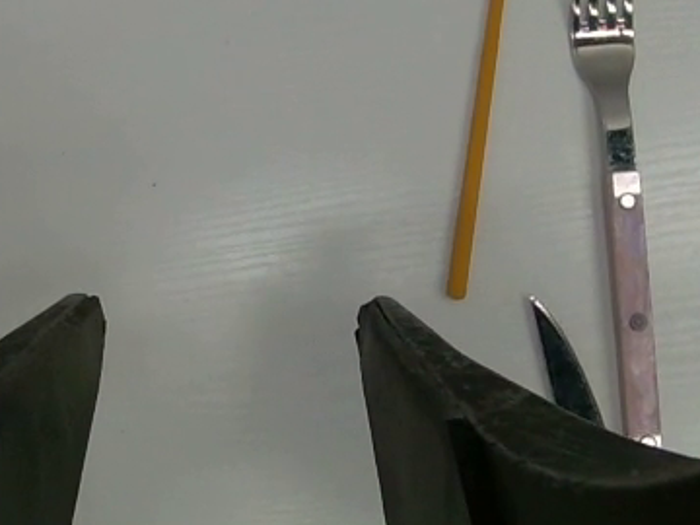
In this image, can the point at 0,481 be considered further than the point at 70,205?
No

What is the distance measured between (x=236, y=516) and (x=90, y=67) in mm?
195

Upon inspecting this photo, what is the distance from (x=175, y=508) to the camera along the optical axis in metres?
0.308

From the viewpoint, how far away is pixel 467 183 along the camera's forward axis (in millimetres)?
309

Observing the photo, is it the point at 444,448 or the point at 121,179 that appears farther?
the point at 121,179

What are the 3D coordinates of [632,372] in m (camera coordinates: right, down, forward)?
(0.107, 0.041, 0.307)

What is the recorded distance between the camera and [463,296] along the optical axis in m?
0.309

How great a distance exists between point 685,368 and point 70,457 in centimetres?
25.7

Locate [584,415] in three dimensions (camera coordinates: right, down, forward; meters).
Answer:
(0.089, 0.058, 0.309)

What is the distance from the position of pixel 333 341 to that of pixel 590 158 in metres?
0.124

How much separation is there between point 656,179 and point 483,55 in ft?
0.273

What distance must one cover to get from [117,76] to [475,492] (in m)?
0.274

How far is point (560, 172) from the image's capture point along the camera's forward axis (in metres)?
0.311

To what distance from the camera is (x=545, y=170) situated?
311 mm

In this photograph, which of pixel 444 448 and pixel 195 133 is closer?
pixel 444 448

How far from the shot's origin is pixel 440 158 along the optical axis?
31.0cm

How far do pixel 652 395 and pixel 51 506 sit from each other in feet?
0.825

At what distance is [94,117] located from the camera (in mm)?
306

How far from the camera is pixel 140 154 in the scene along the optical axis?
30.7 centimetres

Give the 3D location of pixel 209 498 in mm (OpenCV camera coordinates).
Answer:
(-57, 95, 308)

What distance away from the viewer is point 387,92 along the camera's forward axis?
1.015 ft
